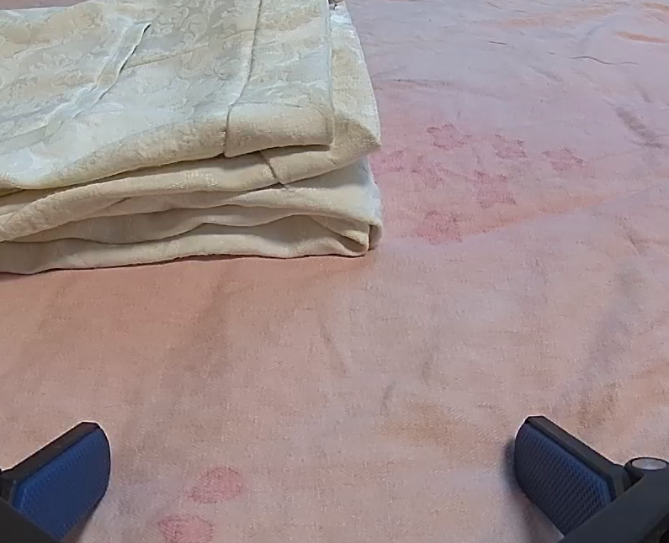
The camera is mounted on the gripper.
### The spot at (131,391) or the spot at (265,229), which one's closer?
spot at (131,391)

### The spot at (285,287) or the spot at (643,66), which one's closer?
spot at (285,287)

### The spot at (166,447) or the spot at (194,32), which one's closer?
spot at (166,447)

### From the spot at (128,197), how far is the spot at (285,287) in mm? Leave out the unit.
58

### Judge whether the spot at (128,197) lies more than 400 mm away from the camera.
no

